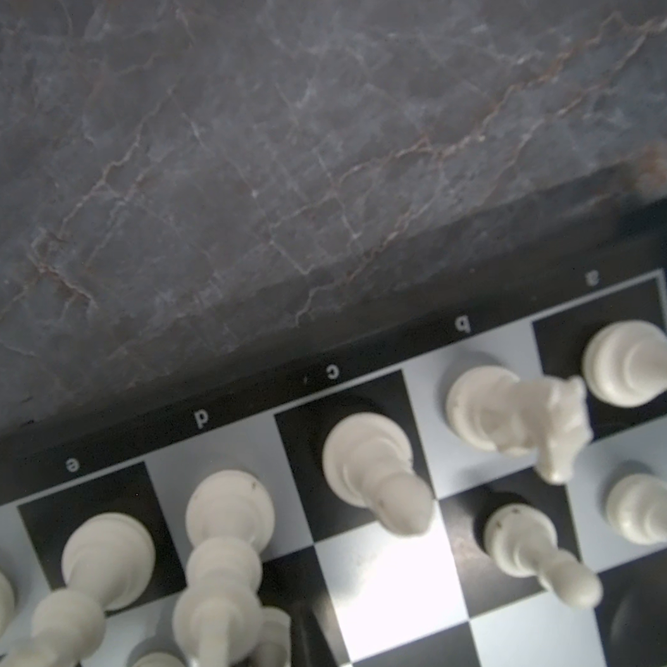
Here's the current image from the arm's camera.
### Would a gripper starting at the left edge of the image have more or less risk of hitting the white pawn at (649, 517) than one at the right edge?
less

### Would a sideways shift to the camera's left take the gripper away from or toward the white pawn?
away from

